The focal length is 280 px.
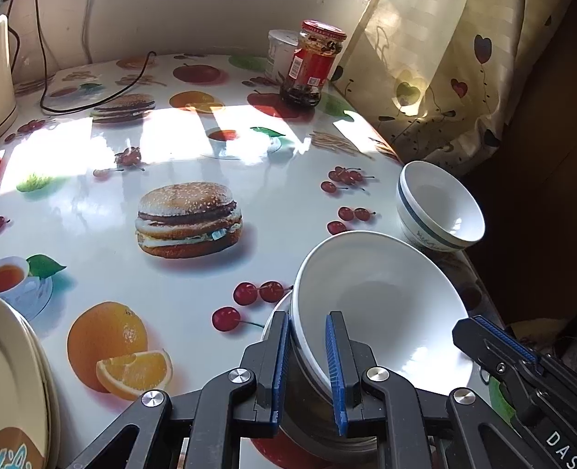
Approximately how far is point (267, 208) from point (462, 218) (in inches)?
8.60

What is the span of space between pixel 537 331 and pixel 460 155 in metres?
0.700

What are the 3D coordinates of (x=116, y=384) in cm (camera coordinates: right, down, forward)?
(-11.4, 9.4, 14.0)

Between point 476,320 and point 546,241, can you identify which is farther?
point 546,241

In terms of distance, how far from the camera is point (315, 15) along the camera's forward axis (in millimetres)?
473

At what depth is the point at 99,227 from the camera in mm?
202

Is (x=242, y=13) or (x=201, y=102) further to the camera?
(x=242, y=13)

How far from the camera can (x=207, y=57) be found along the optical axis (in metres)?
0.459

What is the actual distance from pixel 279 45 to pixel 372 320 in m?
0.424

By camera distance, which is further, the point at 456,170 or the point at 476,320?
the point at 456,170

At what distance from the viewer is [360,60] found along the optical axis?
48.5 cm

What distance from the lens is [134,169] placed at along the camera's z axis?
24.7cm

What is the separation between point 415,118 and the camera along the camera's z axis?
512 mm

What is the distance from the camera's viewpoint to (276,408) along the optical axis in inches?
2.69

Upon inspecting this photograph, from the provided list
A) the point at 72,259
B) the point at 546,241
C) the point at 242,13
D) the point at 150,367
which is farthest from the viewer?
the point at 546,241

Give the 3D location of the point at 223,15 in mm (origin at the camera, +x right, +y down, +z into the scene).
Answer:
(-131, -424, 418)

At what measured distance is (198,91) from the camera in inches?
14.39

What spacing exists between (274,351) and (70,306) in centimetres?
17.0

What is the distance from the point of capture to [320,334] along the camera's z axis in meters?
0.129

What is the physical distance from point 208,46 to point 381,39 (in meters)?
0.341

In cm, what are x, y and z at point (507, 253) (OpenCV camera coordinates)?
(75.2, 5.6, 76.7)

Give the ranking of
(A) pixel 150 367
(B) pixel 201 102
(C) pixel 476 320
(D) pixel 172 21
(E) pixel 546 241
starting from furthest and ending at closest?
1. (E) pixel 546 241
2. (D) pixel 172 21
3. (B) pixel 201 102
4. (A) pixel 150 367
5. (C) pixel 476 320

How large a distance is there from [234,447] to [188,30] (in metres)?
0.603
